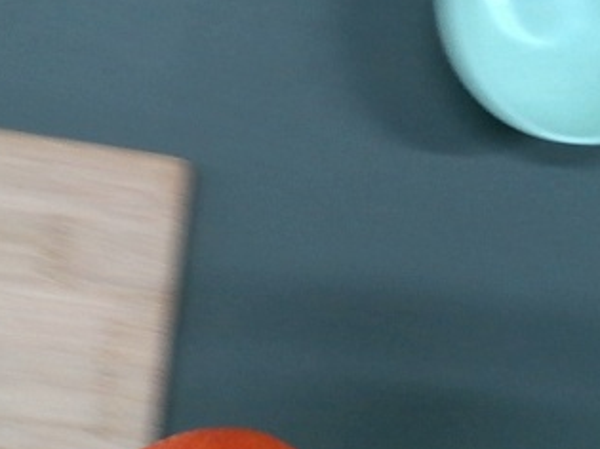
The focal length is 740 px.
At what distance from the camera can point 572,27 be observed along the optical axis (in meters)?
0.363

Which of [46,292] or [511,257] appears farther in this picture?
[511,257]

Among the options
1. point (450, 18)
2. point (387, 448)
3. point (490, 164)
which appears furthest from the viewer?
point (387, 448)

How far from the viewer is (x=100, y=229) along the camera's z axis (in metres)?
0.359

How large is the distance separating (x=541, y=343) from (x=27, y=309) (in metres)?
0.274

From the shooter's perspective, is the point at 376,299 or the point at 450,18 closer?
the point at 450,18

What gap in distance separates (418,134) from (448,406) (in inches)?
5.95

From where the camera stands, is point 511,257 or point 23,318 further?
point 511,257

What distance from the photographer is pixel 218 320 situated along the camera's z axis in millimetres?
387

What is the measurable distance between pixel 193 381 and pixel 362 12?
20.8cm

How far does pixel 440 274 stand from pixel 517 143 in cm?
7.7

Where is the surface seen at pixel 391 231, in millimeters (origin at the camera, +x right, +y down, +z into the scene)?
(47, 4, 386)

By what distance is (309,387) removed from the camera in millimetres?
399

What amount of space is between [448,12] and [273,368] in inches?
7.80

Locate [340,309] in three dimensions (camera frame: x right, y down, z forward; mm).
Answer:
(21, 45, 392)

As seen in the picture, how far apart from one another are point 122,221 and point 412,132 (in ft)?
0.494

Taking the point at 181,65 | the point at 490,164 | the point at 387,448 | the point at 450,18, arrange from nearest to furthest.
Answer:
1. the point at 450,18
2. the point at 181,65
3. the point at 490,164
4. the point at 387,448

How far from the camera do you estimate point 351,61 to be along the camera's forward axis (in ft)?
1.207

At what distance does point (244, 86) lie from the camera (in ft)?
1.197

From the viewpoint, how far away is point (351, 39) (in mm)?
366

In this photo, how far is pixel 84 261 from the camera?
362 mm

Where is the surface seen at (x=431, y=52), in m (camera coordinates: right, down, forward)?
(0.064, -0.084, 0.371)

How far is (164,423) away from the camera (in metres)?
0.396
